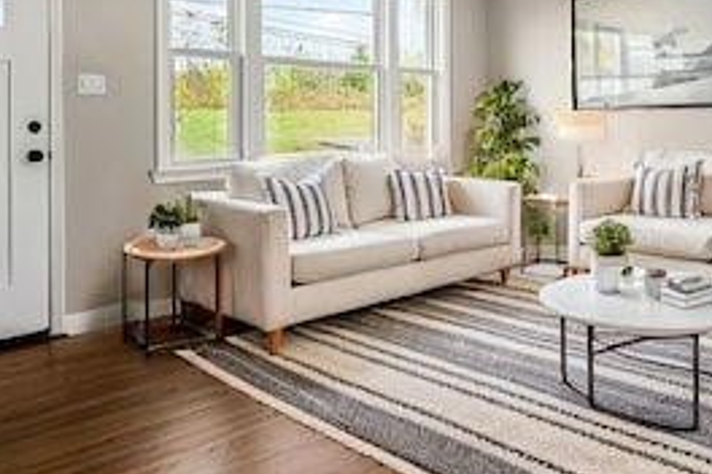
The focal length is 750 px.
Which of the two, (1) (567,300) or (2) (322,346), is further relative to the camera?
(2) (322,346)

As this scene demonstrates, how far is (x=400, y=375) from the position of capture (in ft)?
10.7

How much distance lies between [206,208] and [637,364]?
2.21 metres

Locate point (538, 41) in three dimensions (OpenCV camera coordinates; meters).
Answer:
(1.45, -1.55, 5.69)

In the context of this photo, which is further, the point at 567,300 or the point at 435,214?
the point at 435,214

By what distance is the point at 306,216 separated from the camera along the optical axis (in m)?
4.12

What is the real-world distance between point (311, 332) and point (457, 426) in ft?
4.30

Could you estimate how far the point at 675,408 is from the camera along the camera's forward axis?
2781mm

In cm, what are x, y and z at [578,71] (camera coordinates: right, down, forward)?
(169, -125, 543)

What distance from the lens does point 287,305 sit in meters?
3.67

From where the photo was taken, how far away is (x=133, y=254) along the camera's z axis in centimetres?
370

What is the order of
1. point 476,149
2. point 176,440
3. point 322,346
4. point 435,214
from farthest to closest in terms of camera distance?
point 476,149, point 435,214, point 322,346, point 176,440

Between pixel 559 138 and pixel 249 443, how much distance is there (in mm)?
3595

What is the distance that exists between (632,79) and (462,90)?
1.37 meters

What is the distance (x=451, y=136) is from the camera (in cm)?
589

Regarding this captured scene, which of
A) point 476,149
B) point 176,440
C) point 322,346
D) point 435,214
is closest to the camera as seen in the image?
point 176,440

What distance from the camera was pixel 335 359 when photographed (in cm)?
350

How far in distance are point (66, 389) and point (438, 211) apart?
2372 mm

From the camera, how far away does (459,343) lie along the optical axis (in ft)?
12.0

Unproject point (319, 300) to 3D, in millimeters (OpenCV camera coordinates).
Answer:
(-157, 283, 3803)

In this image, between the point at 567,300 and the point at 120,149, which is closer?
the point at 567,300

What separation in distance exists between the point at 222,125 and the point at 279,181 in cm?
69

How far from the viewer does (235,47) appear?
4.49 metres
